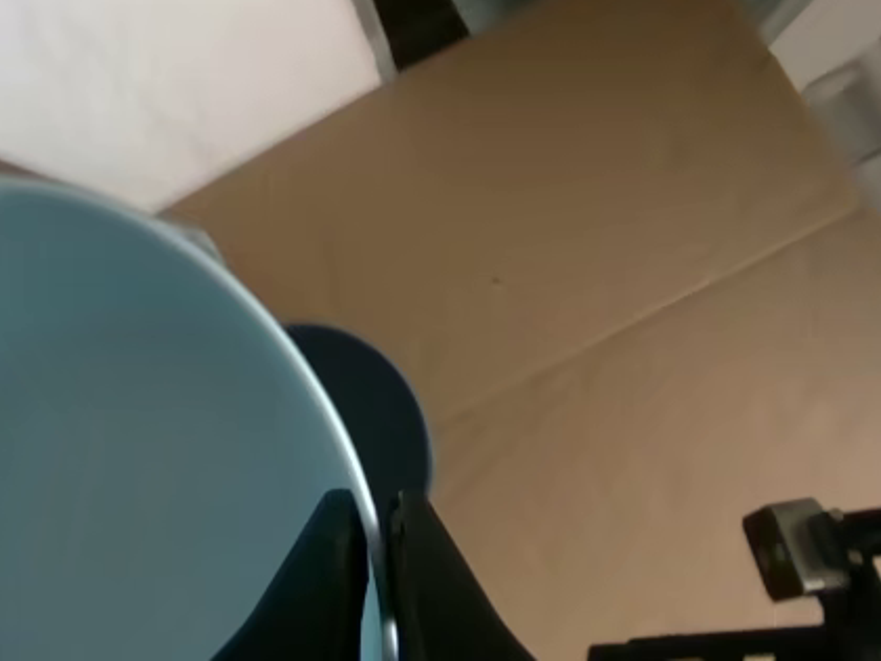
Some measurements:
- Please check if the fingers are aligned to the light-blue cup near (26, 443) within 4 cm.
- no
